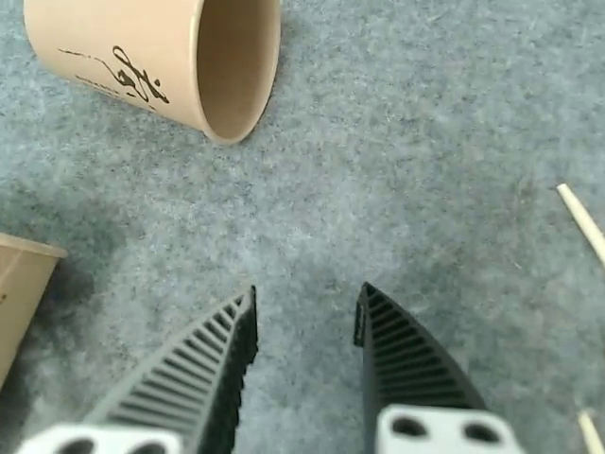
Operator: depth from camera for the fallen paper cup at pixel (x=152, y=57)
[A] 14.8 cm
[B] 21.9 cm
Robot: [A]
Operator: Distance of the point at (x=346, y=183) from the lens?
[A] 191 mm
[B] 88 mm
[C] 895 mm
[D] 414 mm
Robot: [A]
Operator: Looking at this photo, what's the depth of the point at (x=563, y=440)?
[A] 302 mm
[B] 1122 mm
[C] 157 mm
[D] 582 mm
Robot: [C]
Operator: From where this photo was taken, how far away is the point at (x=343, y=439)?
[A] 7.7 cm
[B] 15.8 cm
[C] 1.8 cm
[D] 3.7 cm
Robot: [B]
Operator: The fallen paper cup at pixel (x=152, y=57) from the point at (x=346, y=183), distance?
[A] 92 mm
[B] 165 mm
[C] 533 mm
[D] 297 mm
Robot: [A]
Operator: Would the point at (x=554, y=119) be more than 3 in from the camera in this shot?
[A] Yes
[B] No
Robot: [A]
